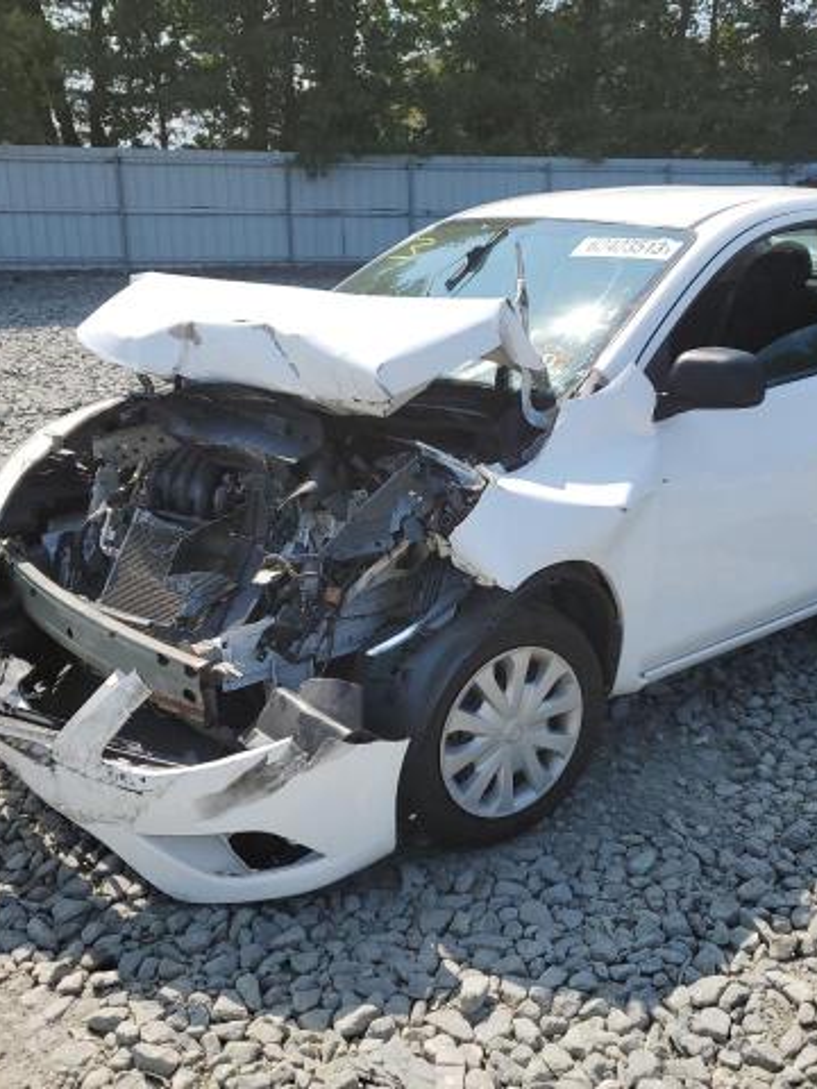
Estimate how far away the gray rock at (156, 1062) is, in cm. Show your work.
Opposite edges: (132, 1057), (180, 1064)
Actual size ~ 10.9 cm
Size in pixels = sqrt((180 - 132)**2 + (1064 - 1057)**2) = 49 px
Focal length ~ 1200 px
Depth = focal length * actual size / size in pixels = 1200 * 10.9 / 49 = 266.9 cm
